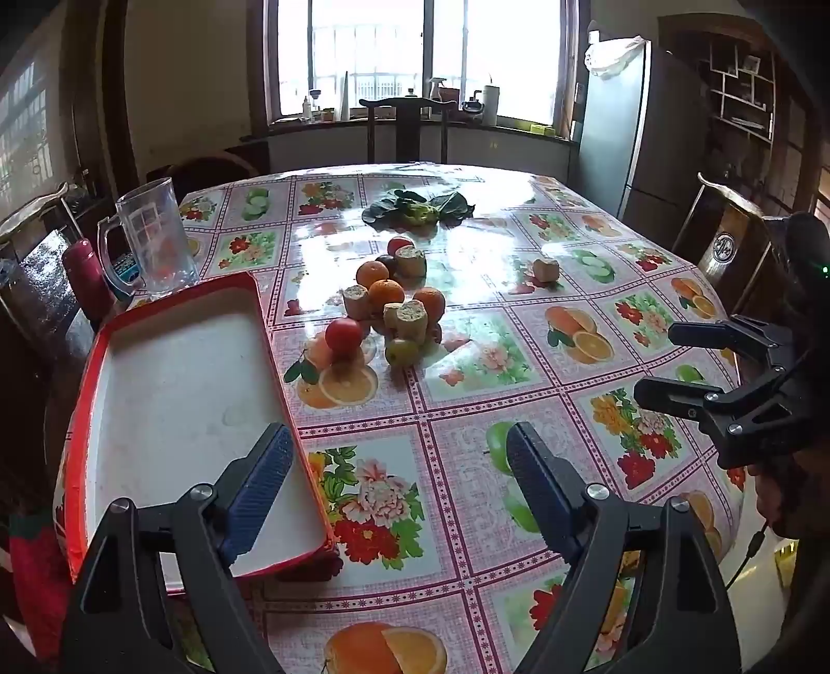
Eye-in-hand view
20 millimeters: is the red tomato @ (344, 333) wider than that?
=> yes
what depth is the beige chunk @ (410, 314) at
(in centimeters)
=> I'd say 26.5 centimeters.
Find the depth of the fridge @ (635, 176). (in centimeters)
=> About 103.6 centimeters.
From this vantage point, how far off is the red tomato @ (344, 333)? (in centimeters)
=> Somewhere near 26.3 centimeters.
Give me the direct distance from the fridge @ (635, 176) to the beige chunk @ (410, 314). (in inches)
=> 60.2 inches
